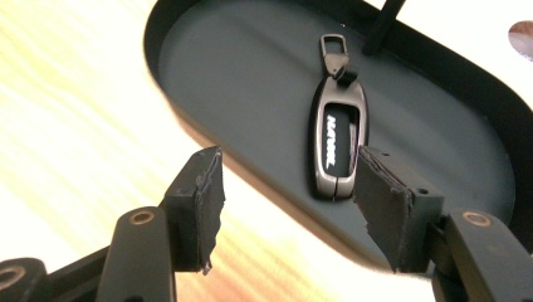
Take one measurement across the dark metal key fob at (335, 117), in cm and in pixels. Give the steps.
Real size: about 3.9 cm
Edge pixels: (311, 117), (367, 117)
Size in pixels = 367 - 311 = 56 px
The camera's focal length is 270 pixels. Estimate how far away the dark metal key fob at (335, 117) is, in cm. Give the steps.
Depth = focal length * real size / size in pixels = 270 * 3.9 / 56 = 18.8 cm
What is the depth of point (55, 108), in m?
0.21
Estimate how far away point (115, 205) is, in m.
0.18
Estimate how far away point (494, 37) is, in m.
0.24
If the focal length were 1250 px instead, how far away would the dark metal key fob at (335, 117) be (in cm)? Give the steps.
Depth = focal length * real size / size in pixels = 1250 * 3.9 / 56 = 87.1 cm
